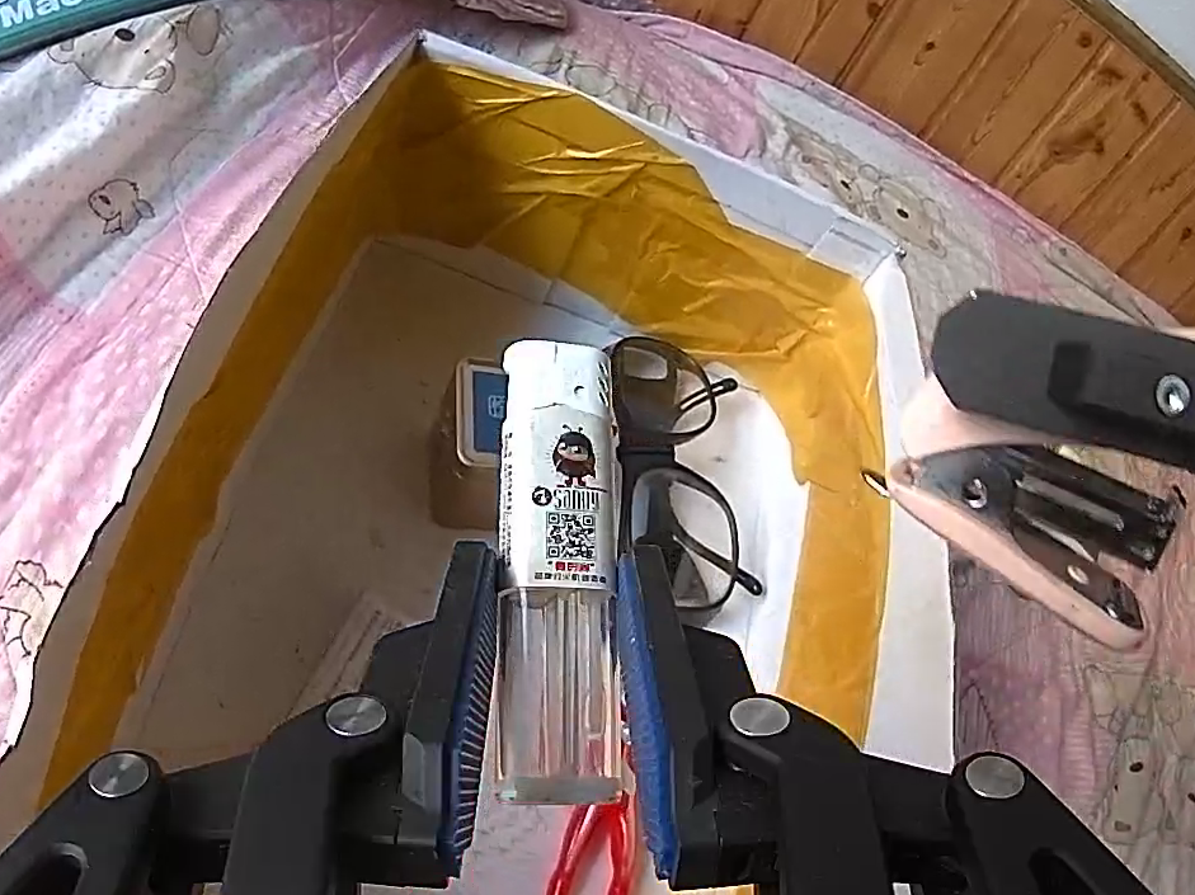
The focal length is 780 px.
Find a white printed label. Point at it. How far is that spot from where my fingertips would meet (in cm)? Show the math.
Where the fingertips would meet: at (553, 568), depth: about 13.1 cm
White printed label: at (558, 464), depth: about 13.0 cm
Ahead = object depth - fingertip depth = 13.0 - 13.1 = -0.1 cm
Right of the fingertips: about 0.1 cm
Down from the fingertips: about -1.8 cm
Total distance = sqrt(ahead^2 + right^2 + down^2) = sqrt((-0.1)^2 + 0.1^2 + (-1.8)^2) = 1.8 cm
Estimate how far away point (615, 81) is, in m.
0.54
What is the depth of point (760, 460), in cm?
36.8
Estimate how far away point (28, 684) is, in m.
0.12
